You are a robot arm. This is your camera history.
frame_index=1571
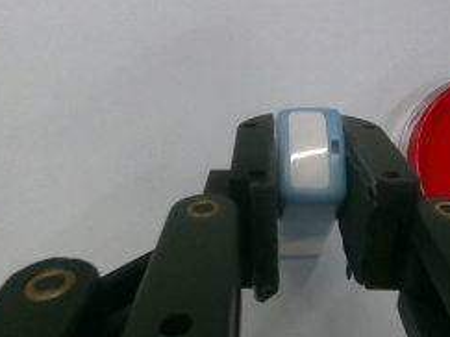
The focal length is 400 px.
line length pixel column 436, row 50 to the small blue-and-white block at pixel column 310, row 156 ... 9.9 centimetres
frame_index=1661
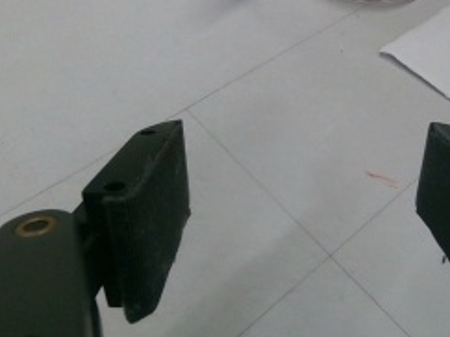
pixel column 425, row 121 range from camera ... 17.4 centimetres
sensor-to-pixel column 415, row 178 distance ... 15.8 centimetres
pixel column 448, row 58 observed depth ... 19.4 centimetres
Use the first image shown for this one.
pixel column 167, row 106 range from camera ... 16.0 centimetres
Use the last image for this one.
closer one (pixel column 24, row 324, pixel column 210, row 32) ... pixel column 24, row 324
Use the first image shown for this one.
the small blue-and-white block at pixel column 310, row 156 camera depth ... 10.0 centimetres
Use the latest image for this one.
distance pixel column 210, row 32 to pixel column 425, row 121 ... 11.5 centimetres
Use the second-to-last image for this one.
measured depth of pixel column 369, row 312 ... 12.3 centimetres
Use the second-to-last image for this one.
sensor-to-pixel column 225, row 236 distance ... 7.1 centimetres
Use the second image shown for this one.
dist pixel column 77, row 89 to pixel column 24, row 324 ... 15.4 centimetres
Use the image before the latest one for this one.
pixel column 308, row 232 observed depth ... 10.9 centimetres
